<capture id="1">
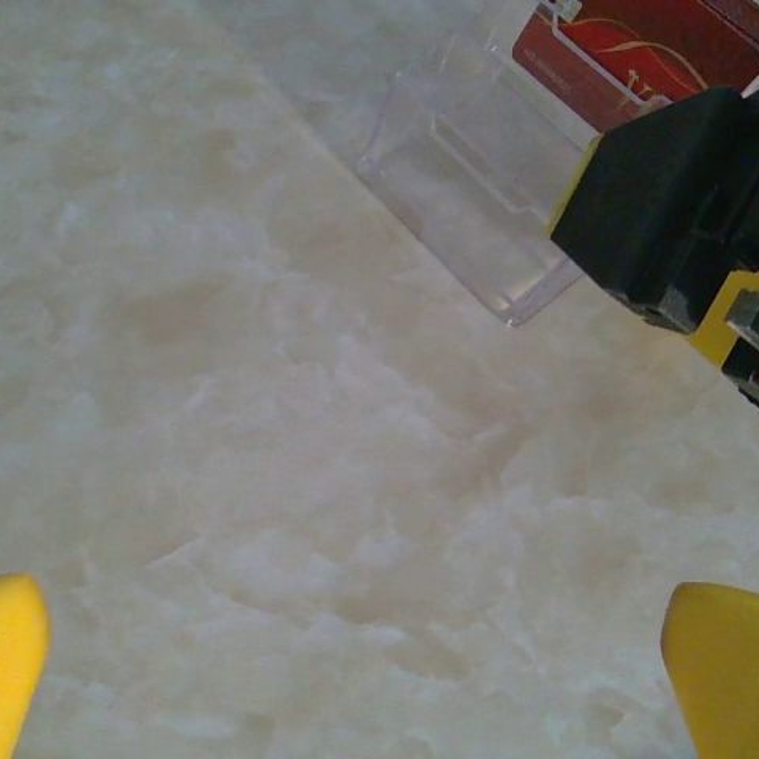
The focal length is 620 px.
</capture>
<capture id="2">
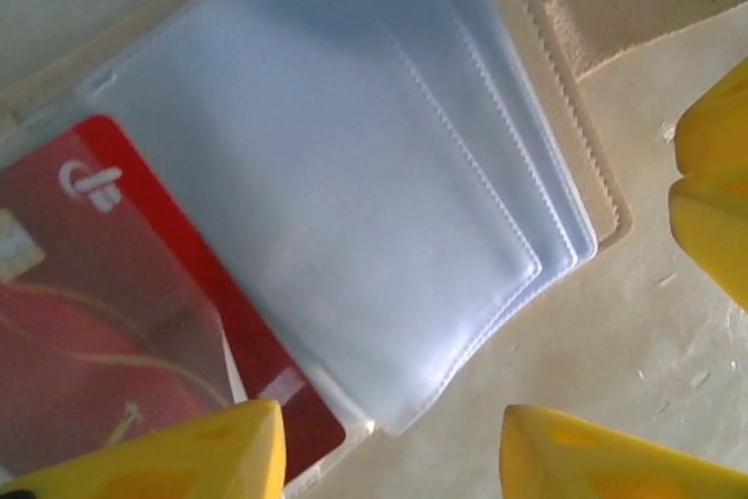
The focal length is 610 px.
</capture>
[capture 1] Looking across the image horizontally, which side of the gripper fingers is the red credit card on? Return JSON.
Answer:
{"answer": "right"}
